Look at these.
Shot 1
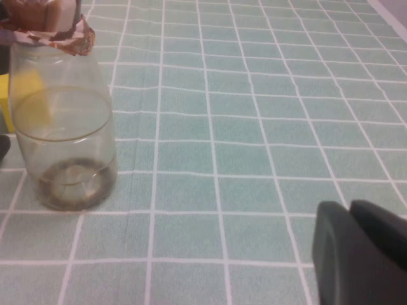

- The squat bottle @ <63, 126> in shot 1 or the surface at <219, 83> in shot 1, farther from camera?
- The surface at <219, 83> in shot 1
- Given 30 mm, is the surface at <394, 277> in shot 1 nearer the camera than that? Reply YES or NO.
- NO
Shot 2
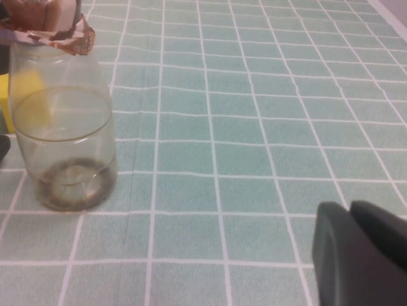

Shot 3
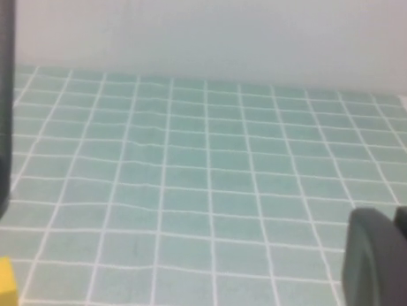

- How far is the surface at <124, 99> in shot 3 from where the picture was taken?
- 813 mm
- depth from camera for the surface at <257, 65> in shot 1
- 543 mm
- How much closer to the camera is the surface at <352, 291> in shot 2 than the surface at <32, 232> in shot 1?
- 208 mm
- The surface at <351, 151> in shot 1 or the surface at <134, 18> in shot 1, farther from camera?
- The surface at <134, 18> in shot 1
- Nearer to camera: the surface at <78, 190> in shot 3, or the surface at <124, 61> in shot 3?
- The surface at <78, 190> in shot 3
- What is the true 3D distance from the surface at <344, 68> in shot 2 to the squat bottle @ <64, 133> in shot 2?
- 441 mm
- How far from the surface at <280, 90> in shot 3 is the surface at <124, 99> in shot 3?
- 264 mm
